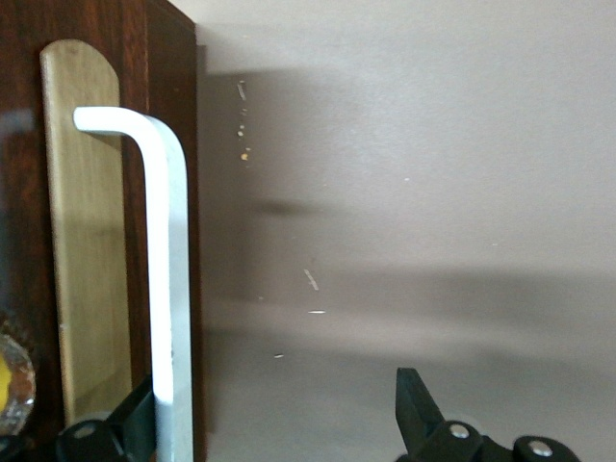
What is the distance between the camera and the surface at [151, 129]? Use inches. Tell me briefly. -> The camera is 4.8 inches from the surface at [151, 129].
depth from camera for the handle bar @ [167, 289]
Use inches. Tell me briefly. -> I'd estimate 4.8 inches.
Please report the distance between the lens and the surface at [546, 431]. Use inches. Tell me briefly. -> It's 9.5 inches away.
